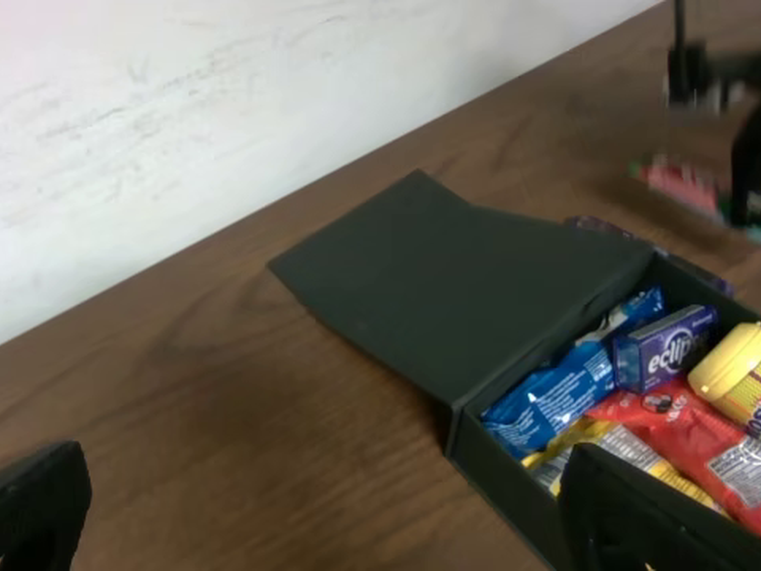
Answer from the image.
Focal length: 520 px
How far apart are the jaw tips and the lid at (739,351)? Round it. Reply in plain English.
The lid at (739,351) is located 33 cm from the end effector's fingertips.
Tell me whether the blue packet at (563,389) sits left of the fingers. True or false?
false
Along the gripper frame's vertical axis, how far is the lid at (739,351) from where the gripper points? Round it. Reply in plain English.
The TCP, moving up or down in the tool frame to center on the lid at (739,351), needs to go 10 cm down.
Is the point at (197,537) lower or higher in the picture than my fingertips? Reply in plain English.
The point at (197,537) is lower in the picture.
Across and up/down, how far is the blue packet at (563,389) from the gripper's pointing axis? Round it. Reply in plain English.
To line the gripper up with the blue packet at (563,389) in its own frame, it should move 17 cm right and 14 cm down.
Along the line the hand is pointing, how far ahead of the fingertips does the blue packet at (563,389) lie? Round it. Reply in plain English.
The blue packet at (563,389) lies ahead of the gripper tips, along the gripper axis, by 21 cm.
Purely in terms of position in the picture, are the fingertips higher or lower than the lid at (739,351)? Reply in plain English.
The fingertips are lower in the picture.
